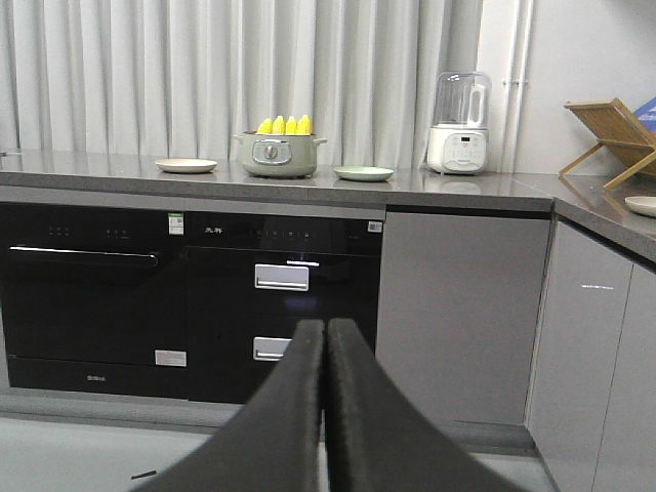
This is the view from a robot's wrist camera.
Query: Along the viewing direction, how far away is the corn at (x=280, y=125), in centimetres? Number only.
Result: 170
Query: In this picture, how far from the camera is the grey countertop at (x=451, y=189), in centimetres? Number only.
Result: 150
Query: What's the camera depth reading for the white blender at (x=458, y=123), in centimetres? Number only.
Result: 186
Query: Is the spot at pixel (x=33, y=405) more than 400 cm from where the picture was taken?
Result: No
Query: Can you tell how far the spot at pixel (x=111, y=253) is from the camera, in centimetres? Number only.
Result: 153
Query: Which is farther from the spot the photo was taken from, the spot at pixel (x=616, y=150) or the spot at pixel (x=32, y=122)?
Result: spot at pixel (x=32, y=122)
